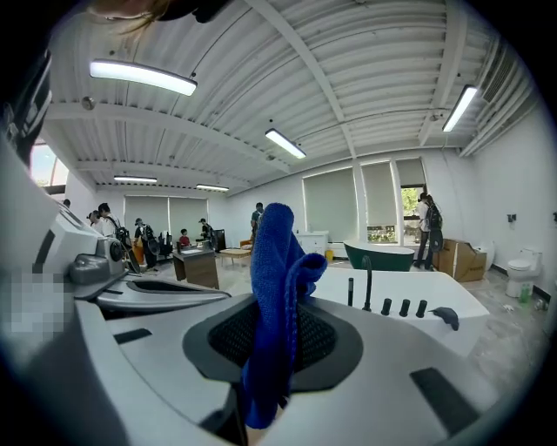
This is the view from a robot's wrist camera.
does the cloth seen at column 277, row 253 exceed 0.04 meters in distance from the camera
yes
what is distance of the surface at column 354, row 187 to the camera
The picture puts the surface at column 354, row 187 at a depth of 3.11 meters.
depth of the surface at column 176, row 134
The camera sees the surface at column 176, row 134 at a depth of 1.77 meters.
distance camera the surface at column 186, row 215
The picture puts the surface at column 186, row 215 at a depth of 4.42 meters.
